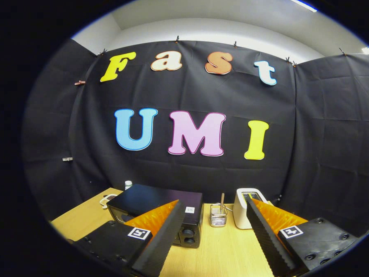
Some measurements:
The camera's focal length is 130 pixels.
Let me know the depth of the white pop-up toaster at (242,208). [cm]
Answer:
43.5 cm
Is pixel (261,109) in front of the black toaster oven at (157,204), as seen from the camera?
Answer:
No
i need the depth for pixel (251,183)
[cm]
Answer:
84.1 cm
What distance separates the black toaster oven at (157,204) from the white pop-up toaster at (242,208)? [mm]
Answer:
339 mm
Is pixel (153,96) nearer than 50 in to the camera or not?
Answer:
Yes
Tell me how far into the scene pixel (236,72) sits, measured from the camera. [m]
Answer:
0.856 m
